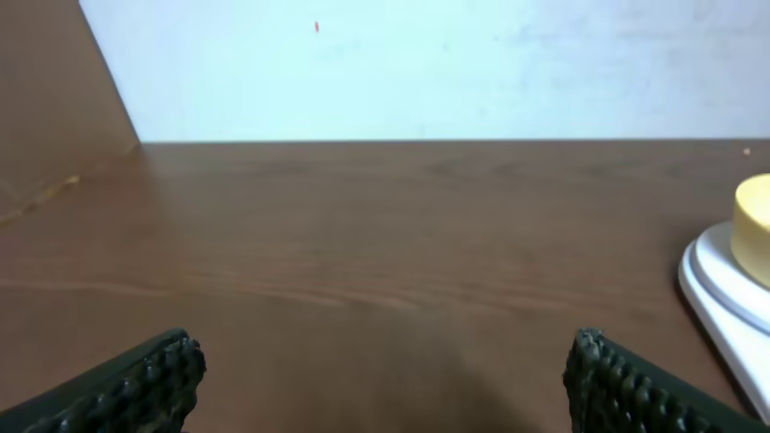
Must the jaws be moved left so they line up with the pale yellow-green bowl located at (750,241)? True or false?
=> False.
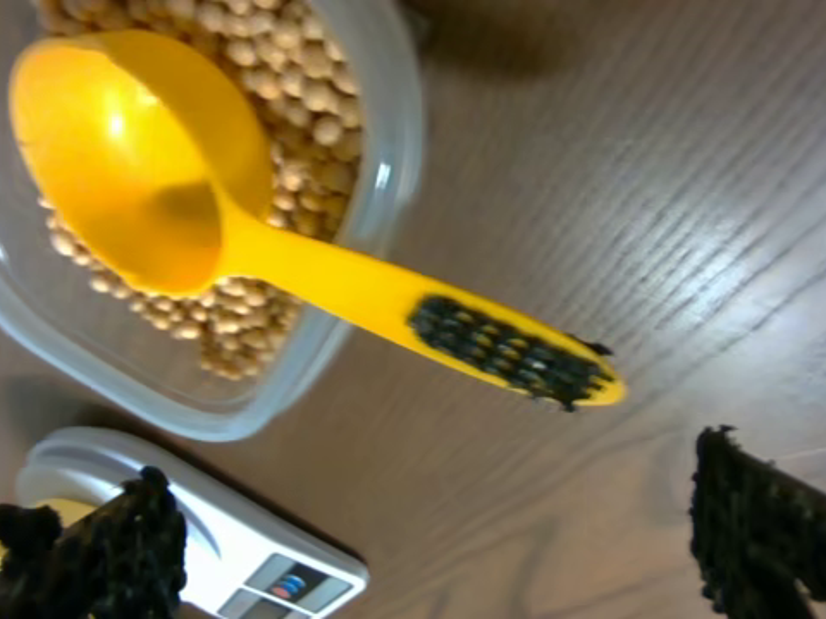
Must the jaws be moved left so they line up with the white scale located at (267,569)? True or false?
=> True.
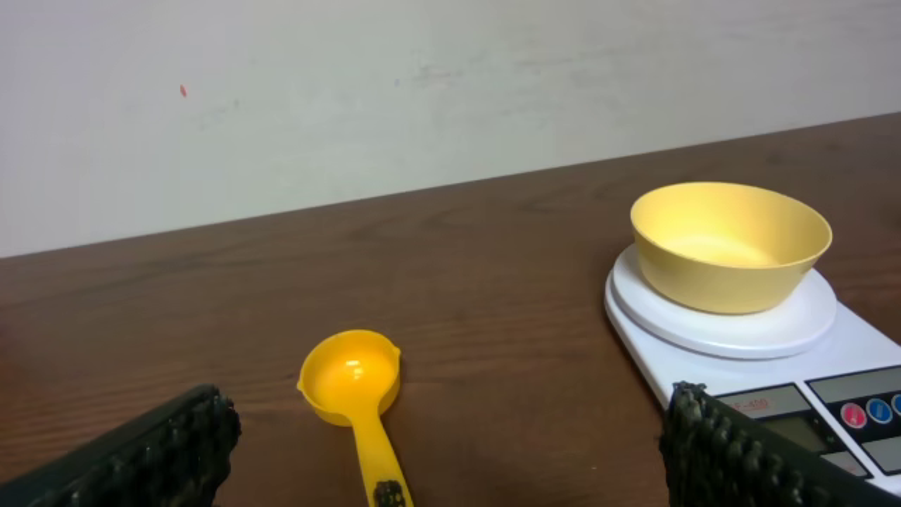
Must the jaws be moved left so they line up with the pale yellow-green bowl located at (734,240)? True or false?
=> False.
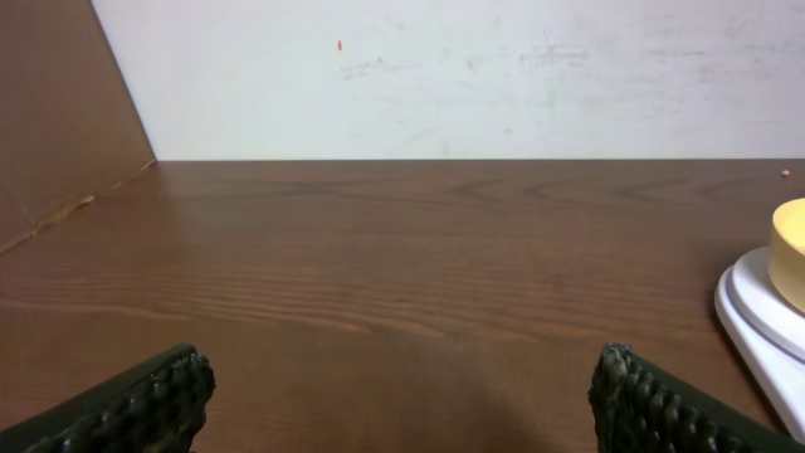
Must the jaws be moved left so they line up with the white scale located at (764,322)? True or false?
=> False.
